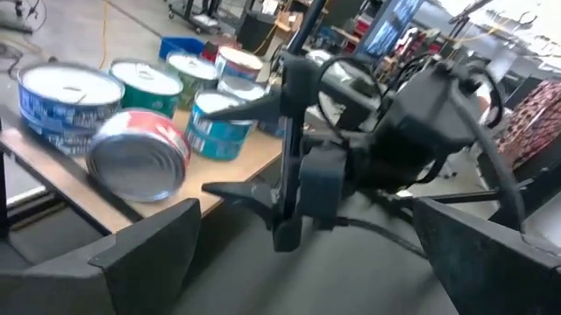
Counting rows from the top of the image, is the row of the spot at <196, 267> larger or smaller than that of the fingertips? The row number is larger for the spot at <196, 267>.
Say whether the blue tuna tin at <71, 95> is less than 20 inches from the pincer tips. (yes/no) Yes.
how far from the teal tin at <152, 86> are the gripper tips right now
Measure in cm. The teal tin at <152, 86> is 30.6 centimetres away.
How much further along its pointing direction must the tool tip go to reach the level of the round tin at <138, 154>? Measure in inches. 5.6 inches or so.
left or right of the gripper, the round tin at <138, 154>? I'm going with left.
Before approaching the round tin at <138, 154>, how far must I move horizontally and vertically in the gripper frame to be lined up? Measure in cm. Go 13.9 centimetres to the left and 2.5 centimetres down.
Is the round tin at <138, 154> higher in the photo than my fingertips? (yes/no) Yes.
